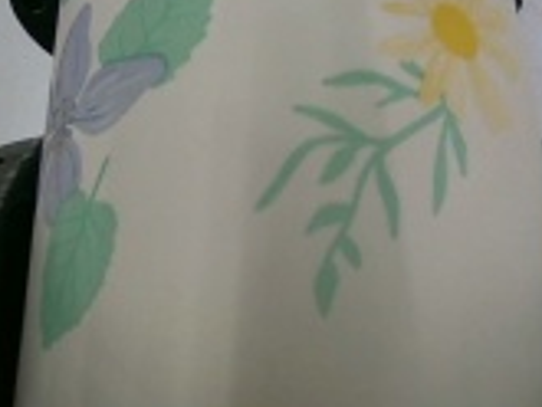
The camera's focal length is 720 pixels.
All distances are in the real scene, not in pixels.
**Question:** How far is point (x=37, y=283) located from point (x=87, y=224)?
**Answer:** 0.011 m

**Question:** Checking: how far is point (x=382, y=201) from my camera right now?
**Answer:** 0.056 m

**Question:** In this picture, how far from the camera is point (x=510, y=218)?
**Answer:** 0.063 m

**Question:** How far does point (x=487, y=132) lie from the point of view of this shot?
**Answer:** 0.063 m

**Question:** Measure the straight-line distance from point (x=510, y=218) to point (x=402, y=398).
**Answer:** 0.020 m

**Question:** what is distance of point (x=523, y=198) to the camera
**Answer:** 0.065 m

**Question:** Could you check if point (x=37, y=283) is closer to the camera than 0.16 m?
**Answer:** yes

